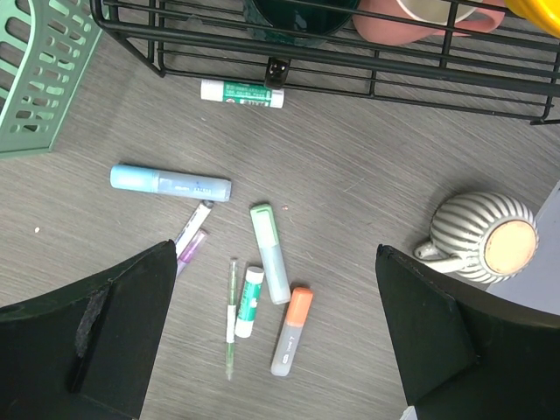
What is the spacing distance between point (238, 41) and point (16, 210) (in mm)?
303

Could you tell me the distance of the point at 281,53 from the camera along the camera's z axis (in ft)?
0.667

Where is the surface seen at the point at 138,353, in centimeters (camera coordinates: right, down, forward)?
(-4.6, 4.6, 11.0)

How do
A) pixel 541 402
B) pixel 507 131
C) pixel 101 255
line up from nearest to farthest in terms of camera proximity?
1. pixel 541 402
2. pixel 101 255
3. pixel 507 131

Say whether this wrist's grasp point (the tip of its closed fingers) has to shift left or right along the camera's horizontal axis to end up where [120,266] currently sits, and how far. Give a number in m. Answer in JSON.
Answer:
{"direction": "left", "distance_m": 0.049}

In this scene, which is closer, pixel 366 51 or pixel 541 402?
pixel 541 402

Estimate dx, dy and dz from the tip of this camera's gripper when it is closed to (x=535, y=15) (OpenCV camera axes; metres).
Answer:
(0.142, -0.124, 0.037)

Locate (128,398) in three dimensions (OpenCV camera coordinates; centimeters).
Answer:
(-4.6, 5.7, 10.2)

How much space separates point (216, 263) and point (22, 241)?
200 millimetres

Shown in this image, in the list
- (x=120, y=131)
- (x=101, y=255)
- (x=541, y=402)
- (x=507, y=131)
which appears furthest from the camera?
(x=507, y=131)

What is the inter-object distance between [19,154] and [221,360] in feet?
0.991

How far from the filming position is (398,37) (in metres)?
0.298

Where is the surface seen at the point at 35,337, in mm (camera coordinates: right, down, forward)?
(-46, 24, 64)

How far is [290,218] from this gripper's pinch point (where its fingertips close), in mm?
237

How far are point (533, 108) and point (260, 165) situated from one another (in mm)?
323

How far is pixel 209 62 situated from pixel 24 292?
0.311 meters

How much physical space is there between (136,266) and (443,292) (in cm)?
9.1

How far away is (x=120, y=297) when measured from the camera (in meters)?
0.097

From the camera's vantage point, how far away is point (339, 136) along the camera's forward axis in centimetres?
37.3

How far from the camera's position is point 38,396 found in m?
0.068

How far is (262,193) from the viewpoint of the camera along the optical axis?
1.230 ft

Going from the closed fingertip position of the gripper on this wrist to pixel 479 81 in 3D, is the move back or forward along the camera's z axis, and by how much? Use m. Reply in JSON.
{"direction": "forward", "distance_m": 0.067}

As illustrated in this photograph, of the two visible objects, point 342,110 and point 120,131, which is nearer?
point 120,131

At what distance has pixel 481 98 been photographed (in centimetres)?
38.3

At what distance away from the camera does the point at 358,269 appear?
413 mm

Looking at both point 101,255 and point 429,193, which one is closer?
point 101,255

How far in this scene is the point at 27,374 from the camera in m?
0.063
